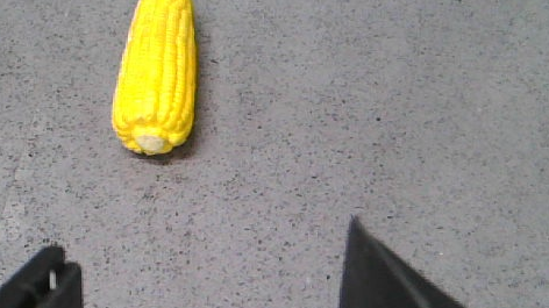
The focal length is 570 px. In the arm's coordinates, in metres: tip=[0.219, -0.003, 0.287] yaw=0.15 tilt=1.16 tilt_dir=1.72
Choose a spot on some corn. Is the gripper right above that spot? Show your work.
Corn: at (156, 86)
Where the gripper would land: below the picture
Error right in the picture ≈ -0.030 m
Error up in the picture ≈ 0.209 m
Picture right, in the arm's axes = (cos(yaw), sin(yaw)) = (cos(0.15), sin(0.15)) = (0.989, 0.149)
Picture up, in the arm's axes = (-sin(yaw), cos(yaw)) = (-0.149, 0.989)
Move = error right · picture right + error up · picture up = -0.030 · (0.989, 0.149) + 0.209 · (-0.149, 0.989) = (-0.061, 0.202) m
New position = tip + move = (0.219, -0.003) + (-0.061, 0.202) = (0.158, 0.199) m
Distance to move = √((-0.061)² + 0.202²) = 0.211 m
Lined up (within 0.02 m)? 0.211 ≥ 0.02, so no
